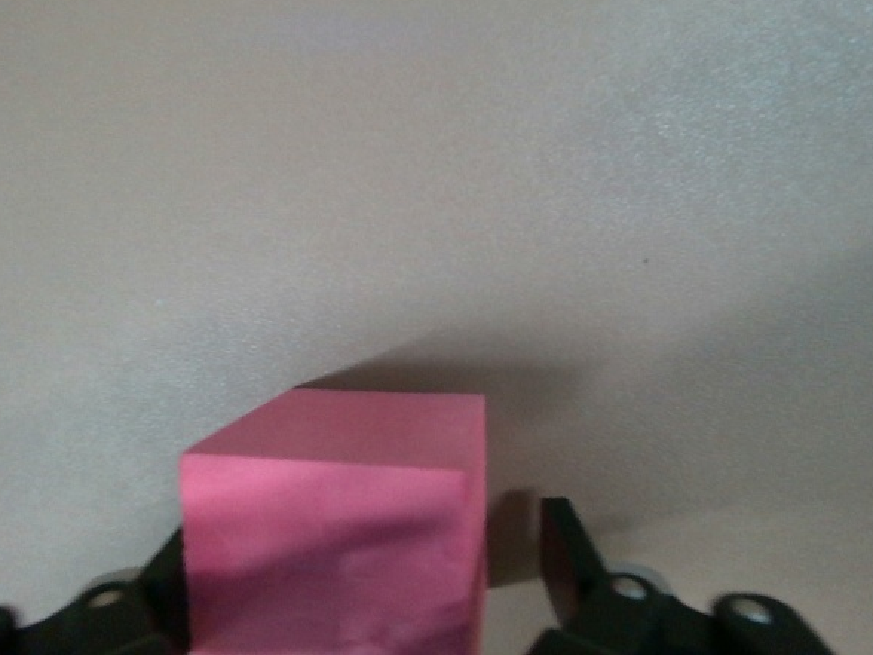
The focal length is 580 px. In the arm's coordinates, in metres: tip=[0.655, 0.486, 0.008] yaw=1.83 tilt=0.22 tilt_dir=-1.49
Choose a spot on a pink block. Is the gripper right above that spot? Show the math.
Pink block: pixel (336, 505)
Spot straight below the gripper: (385, 510)
Offset right in the picture ≈ 0.006 m (as if seen from straight overhead; perspective puts the point's pixel left of the landing spot)
Offset up in the picture ≈ 0.025 m
Picture right, in the arm's axes = (cos(yaw), sin(yaw)) = (cos(1.83), sin(1.83)) = (-0.256, 0.967)
Picture up, in the arm's axes = (-sin(yaw), cos(yaw)) = (-0.967, -0.256)
Move = offset right × picture right + offset up × picture up = 0.006 × (-0.256, 0.967) + 0.025 × (-0.967, -0.256) = (-0.026, -0.001) m
Target = tip + move = (0.655, 0.486) + (-0.026, -0.001) = (0.629, 0.485) m
Distance to move = √((-0.026)² + (-0.001)²) = 0.026 m
Lined up (within 0.02 m)? 0.026 ≥ 0.02, so no
